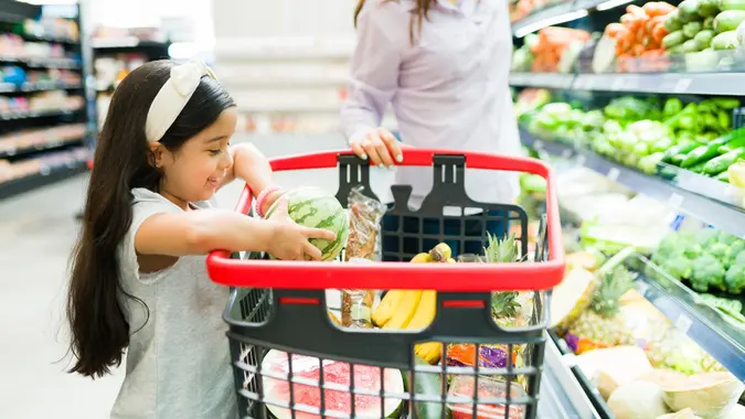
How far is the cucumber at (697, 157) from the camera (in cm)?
214.3
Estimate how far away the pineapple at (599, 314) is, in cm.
226.0
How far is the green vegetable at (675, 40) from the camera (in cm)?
255.5
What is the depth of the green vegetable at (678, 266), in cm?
212.9
